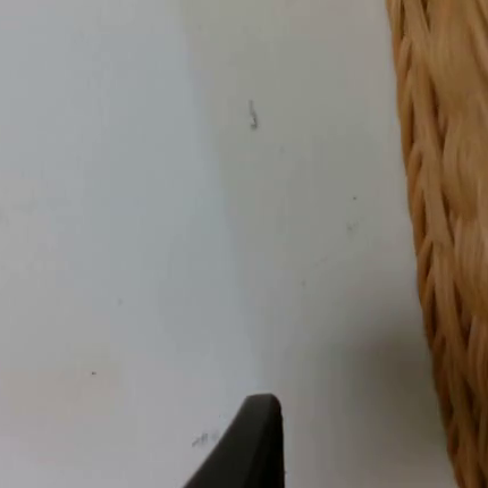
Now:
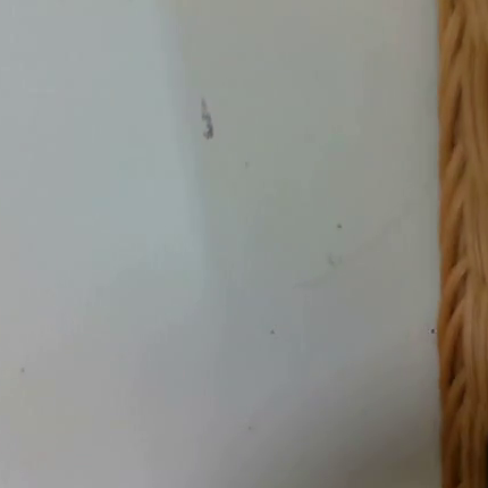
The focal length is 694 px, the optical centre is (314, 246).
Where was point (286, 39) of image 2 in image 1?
[310, 53]
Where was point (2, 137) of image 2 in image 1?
[105, 129]
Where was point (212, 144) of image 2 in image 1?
[255, 134]
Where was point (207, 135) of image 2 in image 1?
[252, 126]
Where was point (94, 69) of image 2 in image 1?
[169, 78]
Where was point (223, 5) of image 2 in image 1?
[262, 28]
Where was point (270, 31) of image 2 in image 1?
[298, 47]
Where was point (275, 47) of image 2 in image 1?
[302, 59]
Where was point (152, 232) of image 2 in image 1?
[211, 200]
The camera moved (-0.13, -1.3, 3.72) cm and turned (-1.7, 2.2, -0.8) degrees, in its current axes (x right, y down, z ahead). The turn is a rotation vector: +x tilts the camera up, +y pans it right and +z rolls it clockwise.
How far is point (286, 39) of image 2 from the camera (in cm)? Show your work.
Match in image 1: (310, 53)
Lens distortion: small
Without the rotation = (310, 53) rotated by (1.7, -2.2, 0.8) degrees = (286, 30)
Shift in y = 30 - 39 = -9 px, too small to triangulate
Depth: about 12.9 cm
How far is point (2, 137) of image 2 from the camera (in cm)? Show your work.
Match in image 1: (105, 129)
Lens distortion: small
Without the rotation = (105, 129) rotated by (1.7, -2.2, 0.8) degrees = (76, 103)
Shift in x = 76 - 2 = 74 px
Pixels from centre = 76 - 314 = -238 px
Depth = (focal length * move right - pixels from centre * move ahead) / shift = (694 * (-0.13) - (-238) * 3.72) / 74 = (-90.22 - (-885.36)) / 74 = 795.14 / 74 = 10.7 cm
